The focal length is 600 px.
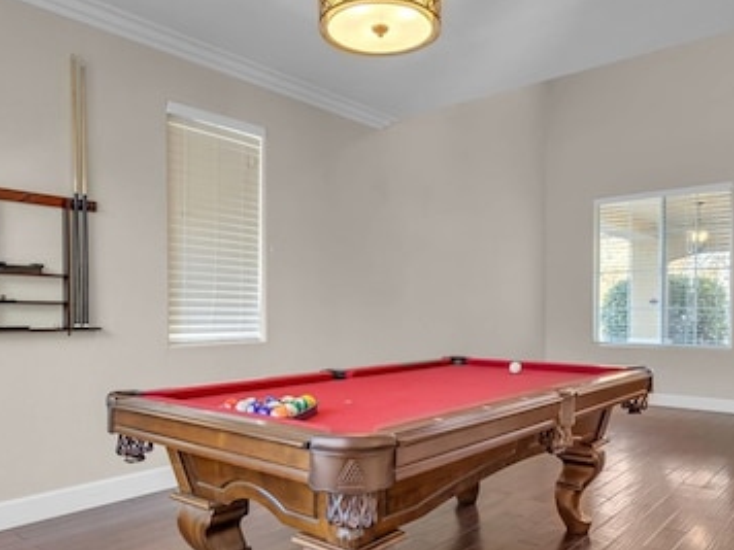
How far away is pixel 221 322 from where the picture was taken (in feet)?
12.8

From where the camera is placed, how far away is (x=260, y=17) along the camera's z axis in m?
3.38

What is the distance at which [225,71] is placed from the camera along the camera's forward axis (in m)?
3.94

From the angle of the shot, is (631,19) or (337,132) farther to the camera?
(337,132)

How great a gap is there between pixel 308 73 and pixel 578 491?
10.1ft

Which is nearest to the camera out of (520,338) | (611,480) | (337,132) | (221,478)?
(221,478)

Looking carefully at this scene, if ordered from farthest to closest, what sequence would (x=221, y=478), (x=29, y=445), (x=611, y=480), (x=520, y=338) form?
(x=520, y=338)
(x=611, y=480)
(x=29, y=445)
(x=221, y=478)

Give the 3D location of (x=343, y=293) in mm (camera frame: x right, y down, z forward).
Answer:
(-179, 156, 4660)

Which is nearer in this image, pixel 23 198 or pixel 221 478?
pixel 221 478

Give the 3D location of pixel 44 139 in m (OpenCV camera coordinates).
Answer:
(-1.61, -0.67, 3.11)

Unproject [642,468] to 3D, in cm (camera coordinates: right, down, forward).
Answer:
(182, 128, 382)

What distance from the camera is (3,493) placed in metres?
2.89

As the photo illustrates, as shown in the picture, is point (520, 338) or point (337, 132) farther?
point (520, 338)

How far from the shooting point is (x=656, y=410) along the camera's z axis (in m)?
5.96

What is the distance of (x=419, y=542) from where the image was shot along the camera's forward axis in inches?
105

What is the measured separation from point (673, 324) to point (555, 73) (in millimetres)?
3650

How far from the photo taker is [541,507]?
3122 mm

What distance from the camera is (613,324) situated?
680cm

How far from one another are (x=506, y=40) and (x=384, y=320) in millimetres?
2373

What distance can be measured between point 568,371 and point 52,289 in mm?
2647

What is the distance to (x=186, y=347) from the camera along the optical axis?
3654 mm

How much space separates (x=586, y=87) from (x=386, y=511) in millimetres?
6727

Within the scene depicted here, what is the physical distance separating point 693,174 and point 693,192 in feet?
0.64
